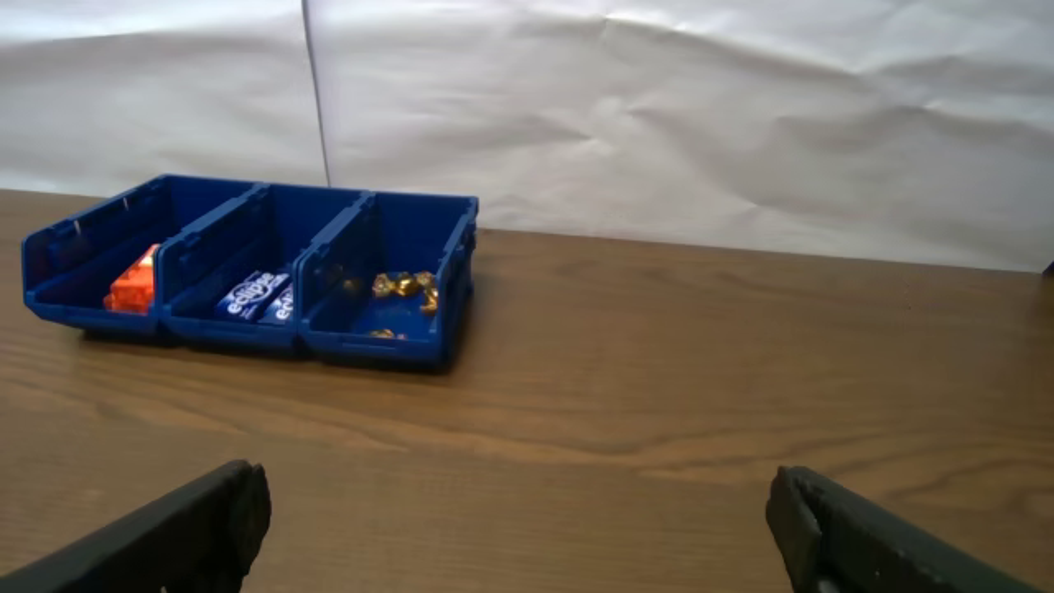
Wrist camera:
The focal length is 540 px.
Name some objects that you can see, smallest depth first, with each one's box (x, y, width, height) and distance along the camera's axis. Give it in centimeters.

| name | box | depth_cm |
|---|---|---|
| blue plastic bin | [21, 176, 231, 160] | 39.8 |
| orange candy package | [104, 244, 56, 71] | 39.9 |
| blue candy wrapper | [259, 285, 34, 40] | 40.9 |
| blue plastic bin | [298, 193, 180, 171] | 41.2 |
| blue candy wrapper | [214, 272, 76, 49] | 41.4 |
| gold wrapped candy | [394, 272, 28, 24] | 47.0 |
| gold wrapped candy | [372, 273, 23, 25] | 47.3 |
| blue plastic bin | [156, 184, 205, 167] | 48.6 |

